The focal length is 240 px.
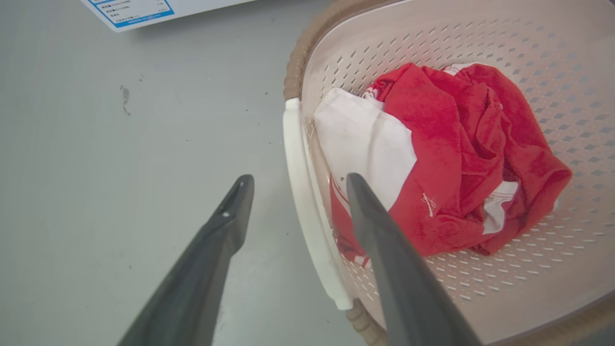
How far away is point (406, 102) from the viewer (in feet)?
0.791

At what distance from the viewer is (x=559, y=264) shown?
194 millimetres

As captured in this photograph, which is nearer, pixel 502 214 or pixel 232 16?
pixel 502 214

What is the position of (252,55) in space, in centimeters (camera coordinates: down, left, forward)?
(-15.1, 7.3, 32.1)

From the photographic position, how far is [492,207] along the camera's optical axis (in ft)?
0.796

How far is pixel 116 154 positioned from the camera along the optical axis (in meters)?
0.311

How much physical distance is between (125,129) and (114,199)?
95 millimetres

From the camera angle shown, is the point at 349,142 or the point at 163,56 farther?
the point at 163,56

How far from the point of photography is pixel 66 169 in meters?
0.310

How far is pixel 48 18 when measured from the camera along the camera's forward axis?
1.096 ft

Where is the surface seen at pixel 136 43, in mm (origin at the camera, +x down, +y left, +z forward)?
(-174, 242, 326)

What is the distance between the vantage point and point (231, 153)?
309 millimetres

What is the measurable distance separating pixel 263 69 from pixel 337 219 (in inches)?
8.61

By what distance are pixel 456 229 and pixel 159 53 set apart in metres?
0.427

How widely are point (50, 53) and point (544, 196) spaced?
0.664m

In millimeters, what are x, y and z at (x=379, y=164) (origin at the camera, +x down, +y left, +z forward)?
(-2, -73, 240)

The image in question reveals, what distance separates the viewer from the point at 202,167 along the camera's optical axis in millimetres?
307

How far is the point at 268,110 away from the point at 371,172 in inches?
6.22

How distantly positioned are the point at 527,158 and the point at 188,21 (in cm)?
45.2

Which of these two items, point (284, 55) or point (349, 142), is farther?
point (284, 55)

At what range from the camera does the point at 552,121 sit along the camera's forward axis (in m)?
0.252
